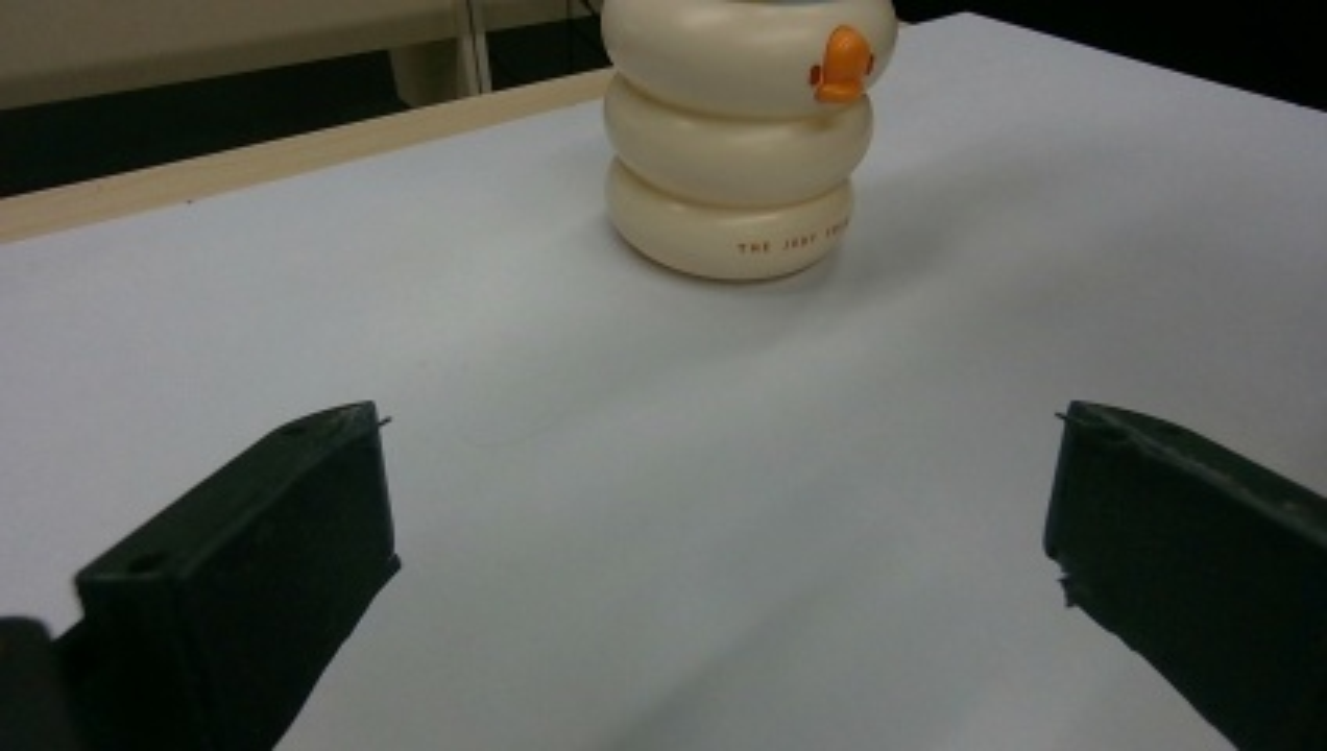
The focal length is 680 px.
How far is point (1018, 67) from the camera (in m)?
0.47
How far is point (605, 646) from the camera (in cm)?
16.5
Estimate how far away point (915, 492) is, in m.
0.20
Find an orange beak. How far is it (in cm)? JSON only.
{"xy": [849, 61], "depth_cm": 21.0}
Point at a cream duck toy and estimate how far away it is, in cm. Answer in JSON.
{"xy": [733, 101], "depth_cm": 22.1}
